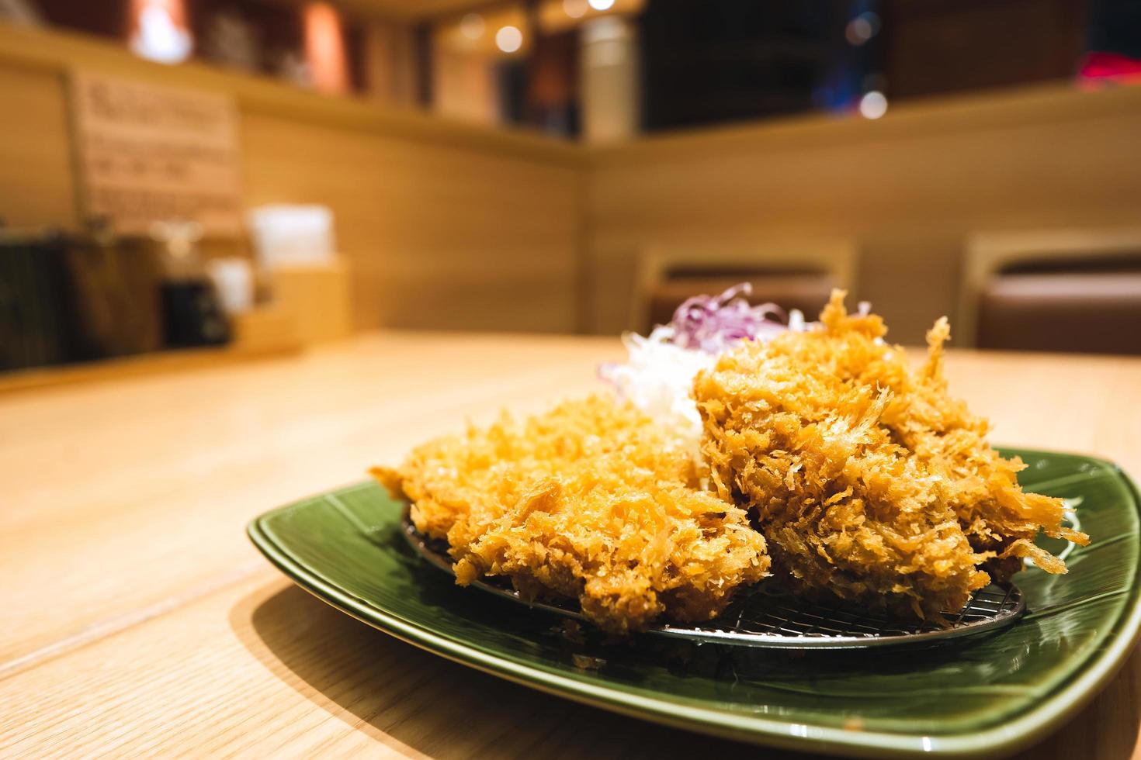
Q: what is distance of the fried pork cutlet at [868, 470] to the camera
(a) 473 mm
(b) 129 mm
(c) 247 mm
A: (c) 247 mm
Q: Looking at this photo, what's the depth of the spot at [883, 557]?
(a) 232 mm
(b) 121 mm
A: (a) 232 mm
Q: I need to know if the spot at [856, 582] is closer than 580 mm to the camera.
(a) No
(b) Yes
A: (b) Yes
Q: Q: distance between the fried pork cutlet at [868, 470] and the metal wire rack at [789, 613]?
(a) 45 mm
(b) 29 mm
A: (a) 45 mm
Q: What distance separates the spot at [812, 402] from the spot at [883, 557]?
(a) 134 mm
(b) 51 mm
(c) 82 mm
A: (b) 51 mm
